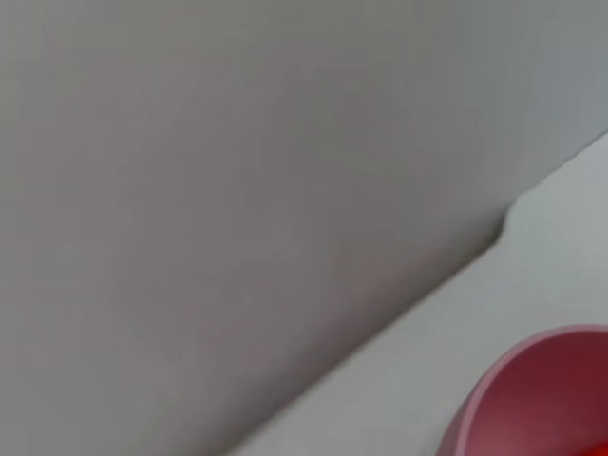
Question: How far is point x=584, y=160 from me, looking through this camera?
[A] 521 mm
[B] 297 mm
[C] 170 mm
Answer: [A]

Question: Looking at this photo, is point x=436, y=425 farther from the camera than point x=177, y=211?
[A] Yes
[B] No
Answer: [A]

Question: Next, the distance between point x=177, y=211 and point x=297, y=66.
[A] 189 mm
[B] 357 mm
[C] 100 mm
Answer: [C]

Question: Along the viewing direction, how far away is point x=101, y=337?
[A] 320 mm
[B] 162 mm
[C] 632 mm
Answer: [A]

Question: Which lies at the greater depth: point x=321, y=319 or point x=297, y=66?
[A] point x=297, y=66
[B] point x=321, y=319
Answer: [B]

